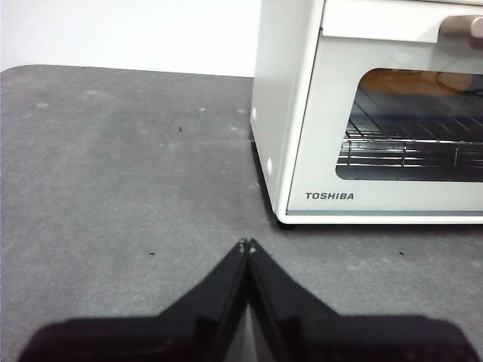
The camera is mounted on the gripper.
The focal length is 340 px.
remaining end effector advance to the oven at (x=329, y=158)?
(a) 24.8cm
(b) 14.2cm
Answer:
(b) 14.2cm
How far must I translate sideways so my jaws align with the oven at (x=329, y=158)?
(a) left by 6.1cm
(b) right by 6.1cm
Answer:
(b) right by 6.1cm
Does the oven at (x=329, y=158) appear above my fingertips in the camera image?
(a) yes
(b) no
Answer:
(a) yes
